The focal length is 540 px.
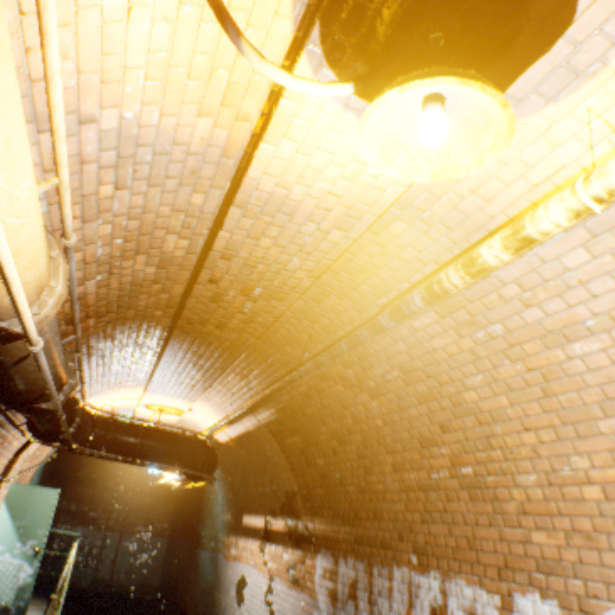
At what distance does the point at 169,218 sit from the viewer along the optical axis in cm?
345

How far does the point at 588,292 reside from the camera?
2.98m

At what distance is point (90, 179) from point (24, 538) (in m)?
8.39

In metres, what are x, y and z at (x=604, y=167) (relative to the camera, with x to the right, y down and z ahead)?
(1.04, -0.49, 2.05)

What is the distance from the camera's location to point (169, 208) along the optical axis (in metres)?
3.33

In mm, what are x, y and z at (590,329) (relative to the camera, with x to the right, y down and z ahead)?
(1500, 121, 3091)

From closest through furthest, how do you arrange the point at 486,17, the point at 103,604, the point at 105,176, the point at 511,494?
the point at 486,17 → the point at 105,176 → the point at 511,494 → the point at 103,604

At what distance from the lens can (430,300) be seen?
120 inches

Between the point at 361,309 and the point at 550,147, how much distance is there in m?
2.03

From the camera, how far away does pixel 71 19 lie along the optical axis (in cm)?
181

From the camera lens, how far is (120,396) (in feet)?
29.8

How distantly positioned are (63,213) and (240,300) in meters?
2.48

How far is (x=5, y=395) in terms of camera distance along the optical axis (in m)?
3.71

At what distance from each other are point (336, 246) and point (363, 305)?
2.89ft

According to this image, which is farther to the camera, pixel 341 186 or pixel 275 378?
pixel 275 378

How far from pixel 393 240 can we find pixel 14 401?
9.53ft

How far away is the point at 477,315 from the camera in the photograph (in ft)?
11.9

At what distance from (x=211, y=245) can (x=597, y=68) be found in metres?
2.39

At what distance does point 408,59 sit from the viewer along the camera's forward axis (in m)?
2.14

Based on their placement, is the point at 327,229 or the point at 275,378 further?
the point at 275,378

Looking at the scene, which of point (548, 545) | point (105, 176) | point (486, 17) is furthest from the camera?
point (548, 545)

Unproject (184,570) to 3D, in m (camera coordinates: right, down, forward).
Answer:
(-3.61, 7.59, 15.15)

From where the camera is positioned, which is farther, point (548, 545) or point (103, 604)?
point (103, 604)
